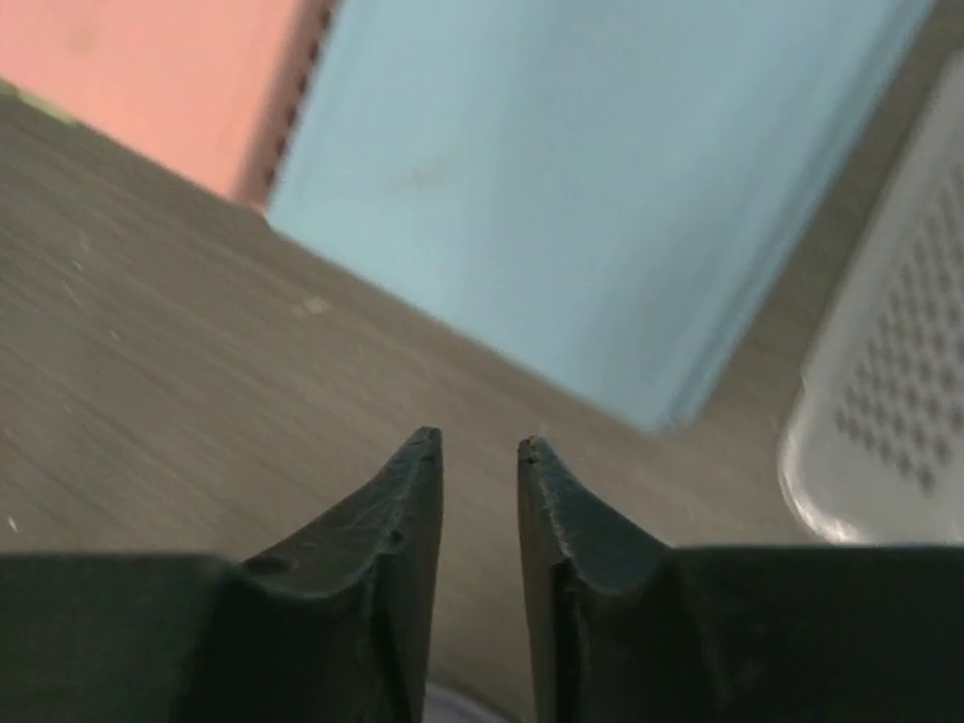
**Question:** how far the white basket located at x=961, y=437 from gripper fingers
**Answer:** approximately 0.158 m

